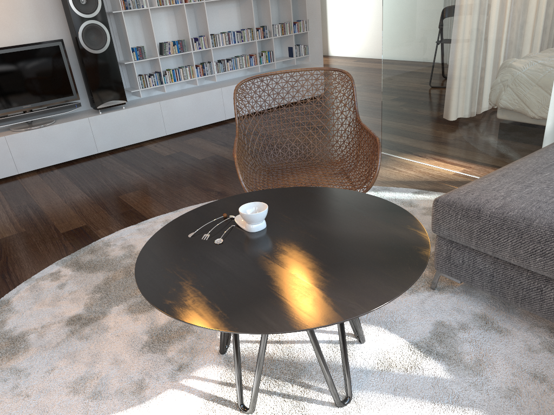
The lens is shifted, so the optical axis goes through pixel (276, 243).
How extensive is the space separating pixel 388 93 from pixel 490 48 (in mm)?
768

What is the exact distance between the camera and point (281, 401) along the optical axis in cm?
147

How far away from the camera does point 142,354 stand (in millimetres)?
1733

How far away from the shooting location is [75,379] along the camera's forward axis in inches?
65.1

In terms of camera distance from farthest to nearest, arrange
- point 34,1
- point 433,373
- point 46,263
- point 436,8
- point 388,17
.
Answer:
point 34,1 → point 388,17 → point 436,8 → point 46,263 → point 433,373

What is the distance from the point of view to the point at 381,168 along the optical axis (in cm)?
318

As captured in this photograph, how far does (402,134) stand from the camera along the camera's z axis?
3239mm

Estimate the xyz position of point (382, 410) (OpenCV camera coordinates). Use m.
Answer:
(0.31, 0.49, 1.40)

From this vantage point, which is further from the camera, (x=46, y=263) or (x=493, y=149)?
(x=493, y=149)

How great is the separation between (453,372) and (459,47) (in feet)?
6.47

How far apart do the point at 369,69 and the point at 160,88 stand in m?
3.29

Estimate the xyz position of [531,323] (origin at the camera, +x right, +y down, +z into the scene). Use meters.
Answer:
(0.89, 0.28, 1.67)

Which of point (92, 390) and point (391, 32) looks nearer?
point (92, 390)

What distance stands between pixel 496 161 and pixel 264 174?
4.39ft

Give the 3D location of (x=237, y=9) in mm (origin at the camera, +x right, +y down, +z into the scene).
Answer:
(-393, -2339, 4789)

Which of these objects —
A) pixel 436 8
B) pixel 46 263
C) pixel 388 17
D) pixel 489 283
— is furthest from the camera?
pixel 388 17

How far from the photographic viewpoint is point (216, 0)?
15.2 ft

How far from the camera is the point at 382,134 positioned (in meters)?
3.39

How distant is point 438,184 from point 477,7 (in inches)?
37.8

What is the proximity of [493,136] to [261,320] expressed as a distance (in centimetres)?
220

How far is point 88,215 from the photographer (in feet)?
9.69

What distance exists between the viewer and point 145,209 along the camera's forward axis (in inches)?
116

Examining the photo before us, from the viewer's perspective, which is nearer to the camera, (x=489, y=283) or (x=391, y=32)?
(x=489, y=283)
